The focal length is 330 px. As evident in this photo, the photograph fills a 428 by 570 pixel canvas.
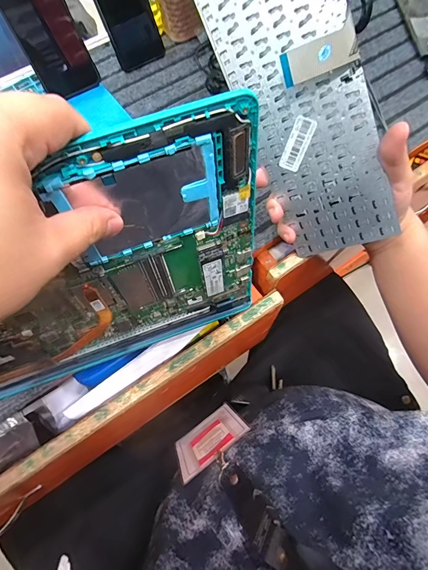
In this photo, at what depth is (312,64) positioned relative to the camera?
0.886 feet

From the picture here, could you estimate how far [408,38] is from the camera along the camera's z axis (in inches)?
21.39

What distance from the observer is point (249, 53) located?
299 mm

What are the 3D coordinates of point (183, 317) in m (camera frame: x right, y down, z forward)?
(-0.033, 0.036, 0.363)

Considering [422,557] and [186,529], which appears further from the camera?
[186,529]

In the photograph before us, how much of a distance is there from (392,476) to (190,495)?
0.208 m

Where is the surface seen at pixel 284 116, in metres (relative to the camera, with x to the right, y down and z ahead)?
(0.067, -0.160, 0.317)

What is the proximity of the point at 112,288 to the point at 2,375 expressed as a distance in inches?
6.13

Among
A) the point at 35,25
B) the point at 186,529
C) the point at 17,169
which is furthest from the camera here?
the point at 35,25

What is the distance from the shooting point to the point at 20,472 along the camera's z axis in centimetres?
32.7

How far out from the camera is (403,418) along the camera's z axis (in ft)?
0.982

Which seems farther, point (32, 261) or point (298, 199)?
point (298, 199)

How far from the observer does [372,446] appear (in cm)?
29.4

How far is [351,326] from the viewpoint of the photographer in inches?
21.92

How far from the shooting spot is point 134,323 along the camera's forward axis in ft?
1.117

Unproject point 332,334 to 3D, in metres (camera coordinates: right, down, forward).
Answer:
(0.193, 0.081, 0.547)

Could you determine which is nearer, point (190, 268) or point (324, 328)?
point (190, 268)

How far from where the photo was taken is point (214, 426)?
452mm

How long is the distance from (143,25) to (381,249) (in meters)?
0.470

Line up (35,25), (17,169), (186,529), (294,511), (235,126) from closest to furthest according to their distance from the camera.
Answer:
(17,169) → (235,126) → (294,511) → (186,529) → (35,25)

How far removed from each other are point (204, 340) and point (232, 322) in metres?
0.037

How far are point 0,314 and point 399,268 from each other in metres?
0.384

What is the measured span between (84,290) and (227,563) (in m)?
0.250
